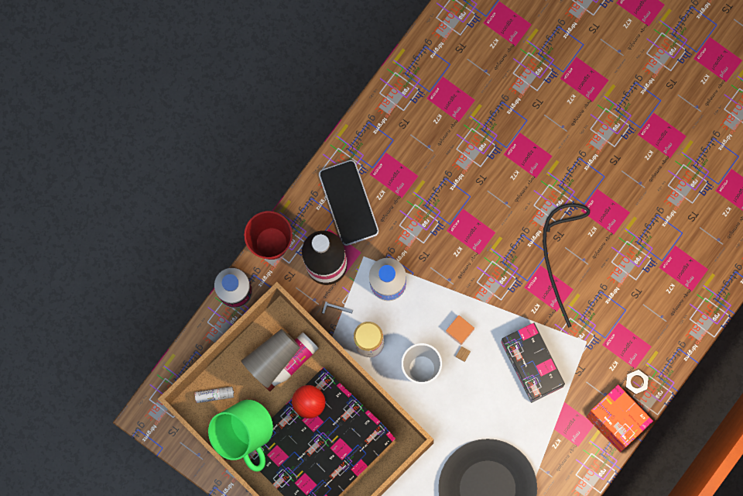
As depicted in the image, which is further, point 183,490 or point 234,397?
point 183,490

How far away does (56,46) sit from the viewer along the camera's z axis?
248.76 inches

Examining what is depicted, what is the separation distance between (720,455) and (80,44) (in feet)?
6.037

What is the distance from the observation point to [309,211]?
17.478 feet

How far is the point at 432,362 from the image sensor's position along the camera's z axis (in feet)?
17.327

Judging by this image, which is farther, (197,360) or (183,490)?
(183,490)

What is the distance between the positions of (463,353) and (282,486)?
0.423 metres

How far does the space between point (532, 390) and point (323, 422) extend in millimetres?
382

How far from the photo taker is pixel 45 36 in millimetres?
6322

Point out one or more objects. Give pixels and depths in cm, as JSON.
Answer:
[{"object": "can", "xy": [368, 339], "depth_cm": 515.8}, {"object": "hex key", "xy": [335, 307], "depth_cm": 529.5}]

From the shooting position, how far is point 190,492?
618.5 centimetres

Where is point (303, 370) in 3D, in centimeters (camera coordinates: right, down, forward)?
(-12.4, 22.4, 528.5)

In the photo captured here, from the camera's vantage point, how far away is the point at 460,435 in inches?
207.35

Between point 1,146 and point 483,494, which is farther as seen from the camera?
point 1,146

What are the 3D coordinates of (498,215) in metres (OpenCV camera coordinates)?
(0.234, -0.061, 5.319)

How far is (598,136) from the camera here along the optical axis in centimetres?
533.5

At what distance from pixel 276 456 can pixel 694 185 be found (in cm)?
92.1

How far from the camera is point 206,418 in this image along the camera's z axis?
17.313 feet
